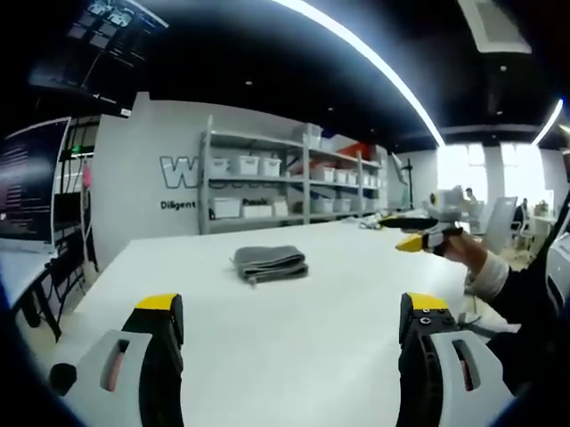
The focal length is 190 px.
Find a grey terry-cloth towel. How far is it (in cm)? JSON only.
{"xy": [258, 262], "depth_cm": 46.1}
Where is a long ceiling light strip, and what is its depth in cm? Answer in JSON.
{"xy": [378, 64], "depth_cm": 153.0}
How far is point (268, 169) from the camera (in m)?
2.480
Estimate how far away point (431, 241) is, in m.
0.252
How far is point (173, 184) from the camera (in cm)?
230.5
